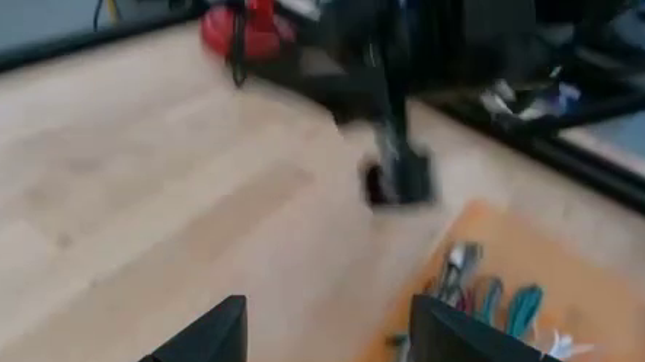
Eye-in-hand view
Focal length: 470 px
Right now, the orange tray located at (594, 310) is 0.41m from the gripper tips.
